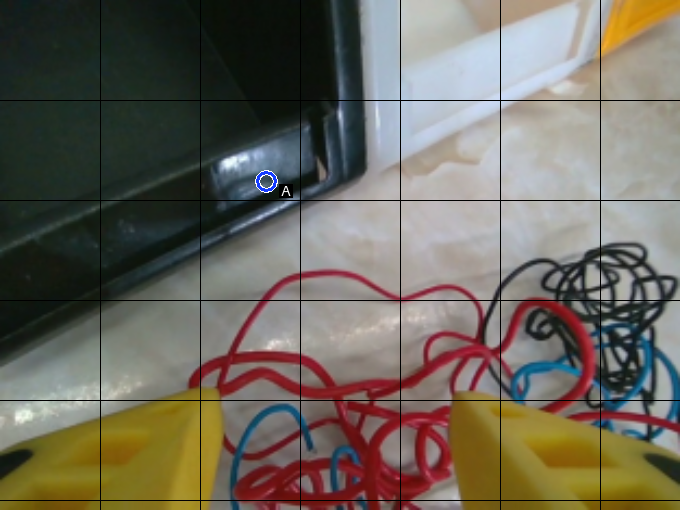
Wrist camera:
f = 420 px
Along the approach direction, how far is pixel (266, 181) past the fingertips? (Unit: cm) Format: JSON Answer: {"estimate_cm": 4.1}
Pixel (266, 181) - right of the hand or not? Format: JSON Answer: {"estimate": false}
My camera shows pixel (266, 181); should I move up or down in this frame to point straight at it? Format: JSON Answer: {"estimate": "up"}
